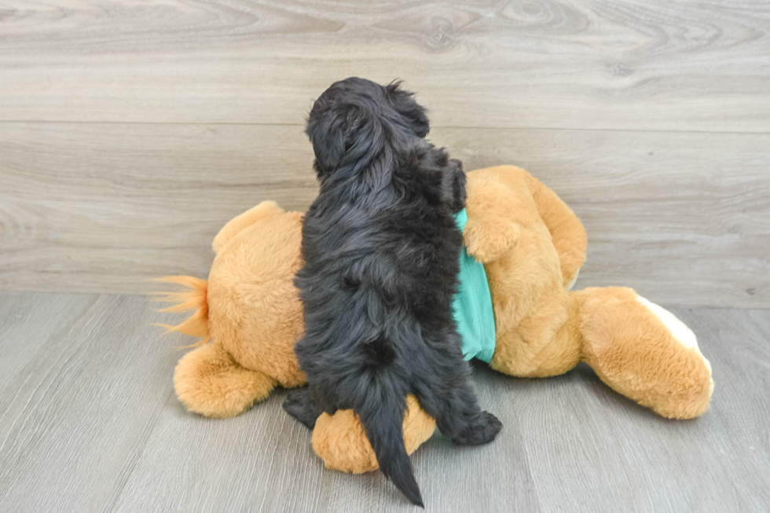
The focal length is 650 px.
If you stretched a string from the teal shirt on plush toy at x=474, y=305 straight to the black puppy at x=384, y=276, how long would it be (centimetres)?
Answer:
~9.7 centimetres
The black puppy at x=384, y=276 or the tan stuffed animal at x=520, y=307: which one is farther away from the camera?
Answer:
the tan stuffed animal
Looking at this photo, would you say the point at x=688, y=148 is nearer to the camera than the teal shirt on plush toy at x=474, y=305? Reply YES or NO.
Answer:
NO
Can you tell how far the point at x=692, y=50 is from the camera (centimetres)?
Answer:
~60.7 centimetres
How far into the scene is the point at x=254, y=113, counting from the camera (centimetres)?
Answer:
~64.8 centimetres
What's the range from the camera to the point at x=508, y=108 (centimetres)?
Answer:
~63.4 centimetres
